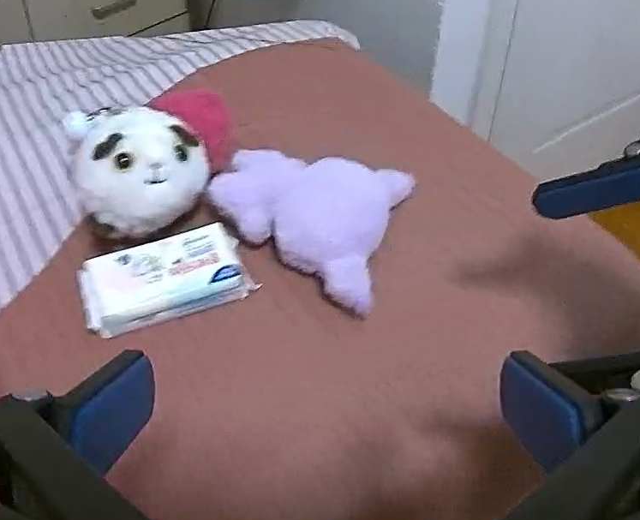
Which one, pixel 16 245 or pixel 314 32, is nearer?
pixel 16 245

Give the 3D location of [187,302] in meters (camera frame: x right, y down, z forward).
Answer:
(-0.067, 0.022, 0.321)

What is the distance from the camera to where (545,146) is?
1118 millimetres

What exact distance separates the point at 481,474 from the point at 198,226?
0.698ft

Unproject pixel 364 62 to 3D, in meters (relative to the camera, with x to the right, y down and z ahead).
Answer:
(0.037, -0.165, 0.517)

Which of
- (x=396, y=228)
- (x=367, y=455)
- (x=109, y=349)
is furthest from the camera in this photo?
(x=396, y=228)

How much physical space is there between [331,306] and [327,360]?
3.5cm

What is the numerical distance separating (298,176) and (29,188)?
182 millimetres

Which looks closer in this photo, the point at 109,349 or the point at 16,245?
the point at 109,349

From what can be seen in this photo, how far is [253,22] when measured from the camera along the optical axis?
1.131 meters

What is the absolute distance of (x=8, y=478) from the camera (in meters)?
0.082

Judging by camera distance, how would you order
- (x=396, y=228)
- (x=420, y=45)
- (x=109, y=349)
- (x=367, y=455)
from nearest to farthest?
1. (x=367, y=455)
2. (x=109, y=349)
3. (x=396, y=228)
4. (x=420, y=45)

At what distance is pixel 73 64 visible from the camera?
21.27 inches

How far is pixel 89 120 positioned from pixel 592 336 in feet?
1.011

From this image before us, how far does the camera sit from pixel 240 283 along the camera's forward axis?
12.93 inches

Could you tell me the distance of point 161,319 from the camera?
327 millimetres

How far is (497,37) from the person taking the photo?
834mm

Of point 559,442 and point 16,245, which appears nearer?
point 559,442

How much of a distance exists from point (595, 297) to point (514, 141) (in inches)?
29.33

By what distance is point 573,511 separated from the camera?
0.067 meters

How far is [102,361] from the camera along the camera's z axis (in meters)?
0.309

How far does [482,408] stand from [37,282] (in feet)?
0.819

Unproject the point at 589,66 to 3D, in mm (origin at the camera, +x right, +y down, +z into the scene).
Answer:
(484, -339, 1034)
